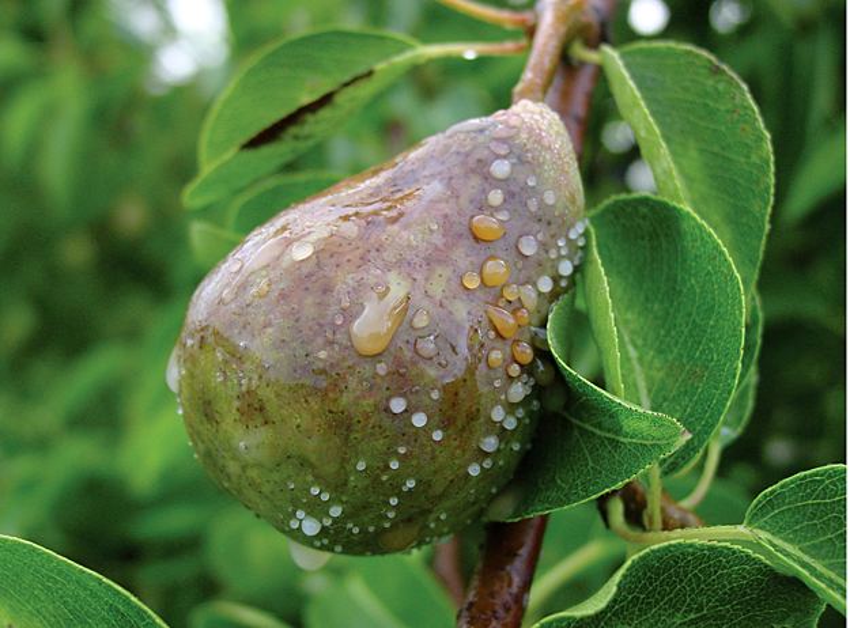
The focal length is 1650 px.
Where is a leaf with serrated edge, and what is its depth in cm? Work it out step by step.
Position in the image: (295, 103)
Edge pixels: (184, 190), (461, 46)
Span in pixels = sqrt((461 - 184)^2 + (190 - 46)^2) = 312 px
True span: about 5.9 cm
Distance = focal length * true span / span in pixels = 1650 * 5.9 / 312 = 31.2 cm
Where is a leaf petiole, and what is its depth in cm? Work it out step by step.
Position in the image: (672, 534)
Edge pixels: (608, 524), (756, 540)
Span in pixels = sqrt((756 - 608)^2 + (540 - 524)^2) = 149 px
True span: about 2.3 cm
Distance = focal length * true span / span in pixels = 1650 * 2.3 / 149 = 25.5 cm
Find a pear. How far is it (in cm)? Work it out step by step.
Position in the image: (386, 337)
Edge pixels: (252, 509), (558, 121)
Span in pixels = sqrt((558 - 252)^2 + (509 - 121)^2) = 494 px
True span: about 7.3 cm
Distance = focal length * true span / span in pixels = 1650 * 7.3 / 494 = 24.4 cm
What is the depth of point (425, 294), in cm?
24.2
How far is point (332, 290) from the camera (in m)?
0.241
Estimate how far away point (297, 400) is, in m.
0.241
